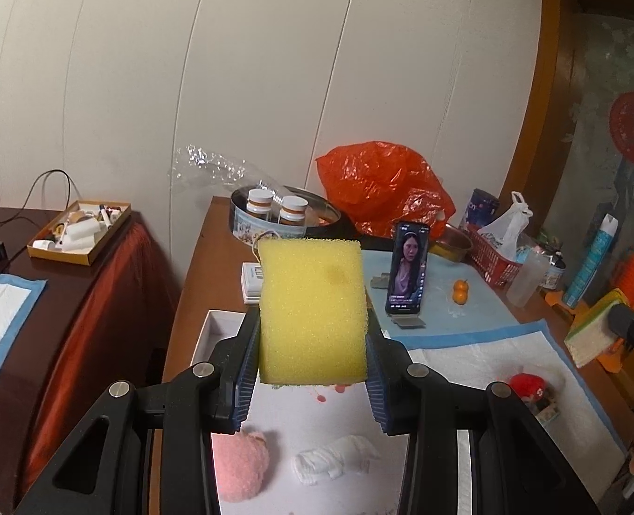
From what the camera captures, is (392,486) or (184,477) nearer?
(184,477)

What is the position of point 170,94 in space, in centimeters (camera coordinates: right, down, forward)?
(-38.2, -42.7, 59.5)

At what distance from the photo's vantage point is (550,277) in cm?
74.2

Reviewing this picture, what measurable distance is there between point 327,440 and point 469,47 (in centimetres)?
107.8

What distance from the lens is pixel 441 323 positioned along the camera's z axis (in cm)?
50.9

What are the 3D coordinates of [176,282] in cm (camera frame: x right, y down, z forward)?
(-48.1, 8.8, 89.8)

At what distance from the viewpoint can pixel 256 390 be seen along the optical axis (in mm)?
311

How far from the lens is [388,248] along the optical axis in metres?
0.656

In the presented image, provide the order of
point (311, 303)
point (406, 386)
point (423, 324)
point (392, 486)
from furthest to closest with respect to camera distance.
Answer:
point (423, 324), point (392, 486), point (311, 303), point (406, 386)

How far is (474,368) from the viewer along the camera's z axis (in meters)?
0.414

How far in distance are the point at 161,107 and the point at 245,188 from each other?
13.31 inches

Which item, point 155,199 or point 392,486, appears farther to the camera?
point 155,199

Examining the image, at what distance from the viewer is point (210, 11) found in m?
0.494

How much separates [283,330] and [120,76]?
33.06 inches

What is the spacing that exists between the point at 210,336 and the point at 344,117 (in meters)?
0.658

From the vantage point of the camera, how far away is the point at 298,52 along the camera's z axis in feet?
2.000

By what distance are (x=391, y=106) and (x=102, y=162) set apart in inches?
34.10

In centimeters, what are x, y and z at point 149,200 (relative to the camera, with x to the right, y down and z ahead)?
(-49.4, -16.6, 73.4)

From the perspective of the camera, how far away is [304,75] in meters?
0.647

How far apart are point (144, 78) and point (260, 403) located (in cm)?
79.1

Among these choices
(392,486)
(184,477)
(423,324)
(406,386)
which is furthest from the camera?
(423,324)

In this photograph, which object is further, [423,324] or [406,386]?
[423,324]

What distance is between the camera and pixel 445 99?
0.744 meters
